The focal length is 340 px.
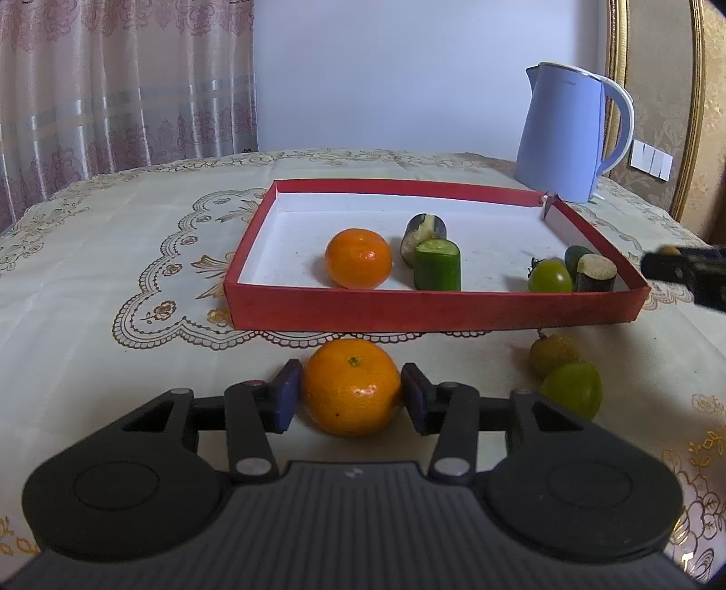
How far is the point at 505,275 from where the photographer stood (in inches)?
10.25

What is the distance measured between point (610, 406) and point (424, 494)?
17.2 centimetres

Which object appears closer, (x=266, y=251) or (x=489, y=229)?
(x=266, y=251)

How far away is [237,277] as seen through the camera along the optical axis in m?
0.199

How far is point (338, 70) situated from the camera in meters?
1.012

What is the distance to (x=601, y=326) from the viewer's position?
0.209 m

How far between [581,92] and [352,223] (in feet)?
1.462

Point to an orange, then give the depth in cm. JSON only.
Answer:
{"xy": [352, 394], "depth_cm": 12.3}

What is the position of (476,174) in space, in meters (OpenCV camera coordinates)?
(0.209, -0.192, 0.530)

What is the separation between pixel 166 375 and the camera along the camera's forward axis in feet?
0.534

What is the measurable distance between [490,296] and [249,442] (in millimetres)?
156

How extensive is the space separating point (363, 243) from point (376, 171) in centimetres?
30.8

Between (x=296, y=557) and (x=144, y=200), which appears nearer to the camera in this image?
(x=296, y=557)

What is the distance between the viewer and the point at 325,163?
516 millimetres

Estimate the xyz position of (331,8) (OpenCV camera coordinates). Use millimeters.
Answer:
(-77, -967, 878)

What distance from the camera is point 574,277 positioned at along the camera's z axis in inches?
9.61

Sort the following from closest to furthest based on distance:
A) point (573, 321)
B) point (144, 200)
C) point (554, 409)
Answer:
point (554, 409), point (573, 321), point (144, 200)

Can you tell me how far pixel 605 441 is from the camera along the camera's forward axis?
2.22 inches
